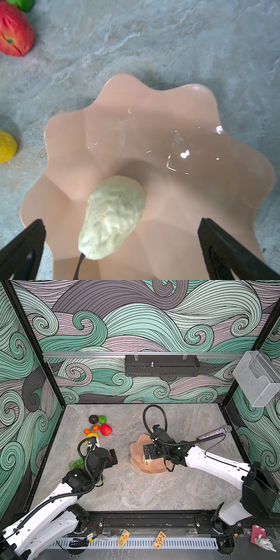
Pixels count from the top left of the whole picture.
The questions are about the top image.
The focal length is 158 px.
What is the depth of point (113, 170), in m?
0.225
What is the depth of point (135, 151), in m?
0.226
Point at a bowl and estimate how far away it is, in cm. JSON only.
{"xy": [158, 116], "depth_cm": 20.6}
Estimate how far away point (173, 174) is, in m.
0.215
